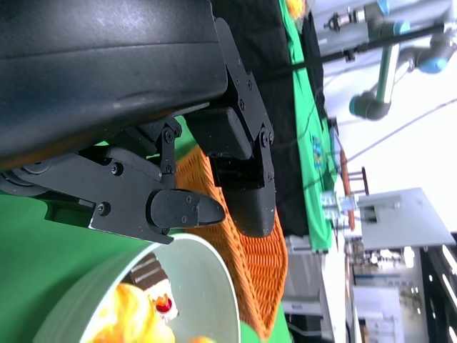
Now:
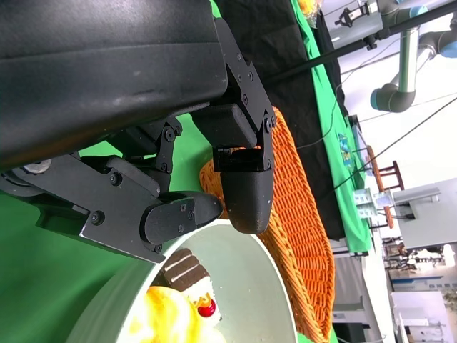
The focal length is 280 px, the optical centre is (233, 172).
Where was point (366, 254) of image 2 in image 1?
[326, 252]
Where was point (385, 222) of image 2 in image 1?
[347, 224]
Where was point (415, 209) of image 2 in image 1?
[378, 213]
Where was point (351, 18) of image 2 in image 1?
[339, 24]
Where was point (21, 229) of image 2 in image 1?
out of view
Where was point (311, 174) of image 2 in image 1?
[283, 174]
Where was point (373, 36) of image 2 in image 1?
[352, 50]
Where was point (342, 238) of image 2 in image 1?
[306, 236]
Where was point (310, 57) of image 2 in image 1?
[293, 61]
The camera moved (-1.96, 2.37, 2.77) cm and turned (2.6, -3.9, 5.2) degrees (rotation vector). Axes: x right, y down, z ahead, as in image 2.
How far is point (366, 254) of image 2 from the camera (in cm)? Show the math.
Same point in image 1: (326, 252)
Lens distortion: small
Without the rotation = (326, 252) rotated by (-2.6, 3.9, -5.2) degrees = (357, 258)
Disparity in x = 357 − 366 = -9 px, too small to triangulate
Depth by eye ≈ 101.8 cm
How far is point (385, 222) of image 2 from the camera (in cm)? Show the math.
Same point in image 1: (347, 224)
Lens distortion: small
Without the rotation = (347, 224) rotated by (-2.6, 3.9, -5.2) degrees = (376, 227)
Disparity in x = 376 − 385 = -9 px, too small to triangulate
Depth by eye ≈ 111.3 cm
